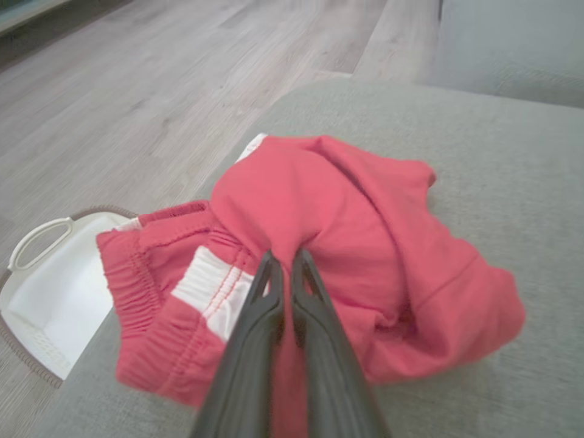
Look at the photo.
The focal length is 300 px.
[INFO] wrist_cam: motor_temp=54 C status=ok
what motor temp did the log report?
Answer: 54 C
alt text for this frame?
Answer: A gripper reaches into a crumpled piece of fabric on a grey surface.
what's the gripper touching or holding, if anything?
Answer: It appears to be pinching a fold of the red cloth.
The red garment at (371,243): less than 9 cm from camera?
Answer: No
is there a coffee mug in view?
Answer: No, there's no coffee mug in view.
